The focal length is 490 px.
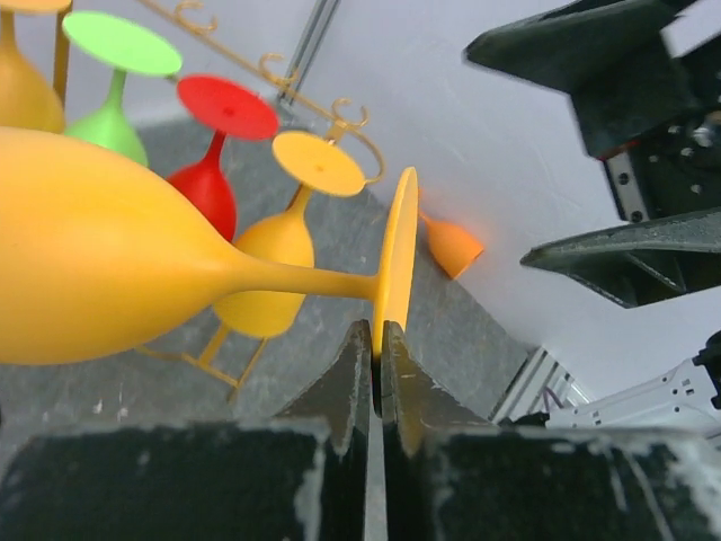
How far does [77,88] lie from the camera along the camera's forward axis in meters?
0.68

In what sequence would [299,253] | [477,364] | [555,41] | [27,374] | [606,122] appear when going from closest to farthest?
1. [555,41]
2. [606,122]
3. [299,253]
4. [27,374]
5. [477,364]

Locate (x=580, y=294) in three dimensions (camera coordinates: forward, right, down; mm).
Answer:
(831, 387, 42)

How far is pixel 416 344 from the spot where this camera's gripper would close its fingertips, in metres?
0.65

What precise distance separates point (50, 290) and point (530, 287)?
0.86m

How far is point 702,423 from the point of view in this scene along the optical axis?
1.543 feet

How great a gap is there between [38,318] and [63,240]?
0.02 m

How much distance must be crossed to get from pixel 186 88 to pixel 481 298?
27.19 inches

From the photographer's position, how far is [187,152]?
2.613ft

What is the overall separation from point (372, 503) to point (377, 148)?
3.038 feet

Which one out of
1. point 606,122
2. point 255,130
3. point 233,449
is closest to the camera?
point 233,449

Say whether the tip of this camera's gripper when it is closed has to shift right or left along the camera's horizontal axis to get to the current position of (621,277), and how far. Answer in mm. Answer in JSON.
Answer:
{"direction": "right", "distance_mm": 103}

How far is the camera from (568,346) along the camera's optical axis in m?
0.89

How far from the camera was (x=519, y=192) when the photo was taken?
82.4cm

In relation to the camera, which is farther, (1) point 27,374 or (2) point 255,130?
(1) point 27,374

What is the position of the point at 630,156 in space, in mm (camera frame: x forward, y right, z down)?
(222, 127, -54)

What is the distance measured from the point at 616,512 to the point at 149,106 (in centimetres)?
88.8

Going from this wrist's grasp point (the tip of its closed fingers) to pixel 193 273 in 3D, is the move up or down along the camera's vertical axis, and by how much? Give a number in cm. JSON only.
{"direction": "up", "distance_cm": 1.8}

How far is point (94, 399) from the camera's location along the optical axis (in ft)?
1.74

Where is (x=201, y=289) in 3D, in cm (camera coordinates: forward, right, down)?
(13.9, -4.5, 0.5)

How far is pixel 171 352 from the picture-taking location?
59.6 centimetres

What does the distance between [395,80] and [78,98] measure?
506 mm

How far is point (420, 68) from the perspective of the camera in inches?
33.21

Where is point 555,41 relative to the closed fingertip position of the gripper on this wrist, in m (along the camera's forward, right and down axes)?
(0.040, 0.072, -0.111)

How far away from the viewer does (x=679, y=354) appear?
771 millimetres

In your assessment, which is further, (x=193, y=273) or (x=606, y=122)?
(x=606, y=122)

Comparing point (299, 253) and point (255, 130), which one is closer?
point (255, 130)
